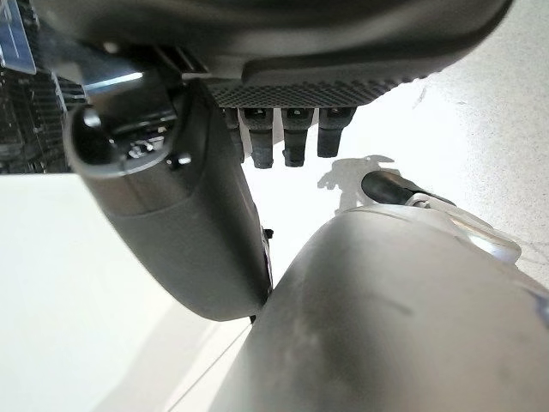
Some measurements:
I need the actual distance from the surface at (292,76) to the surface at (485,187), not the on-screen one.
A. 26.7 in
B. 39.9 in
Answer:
A.
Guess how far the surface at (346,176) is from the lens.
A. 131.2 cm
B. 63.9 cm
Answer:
B.
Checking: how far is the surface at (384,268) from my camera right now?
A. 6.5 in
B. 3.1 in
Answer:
B.
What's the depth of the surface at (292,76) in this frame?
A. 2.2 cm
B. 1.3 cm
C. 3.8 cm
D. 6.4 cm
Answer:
D.
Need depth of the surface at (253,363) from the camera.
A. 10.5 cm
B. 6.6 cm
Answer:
B.
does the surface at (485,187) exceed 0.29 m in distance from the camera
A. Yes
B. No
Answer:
A.
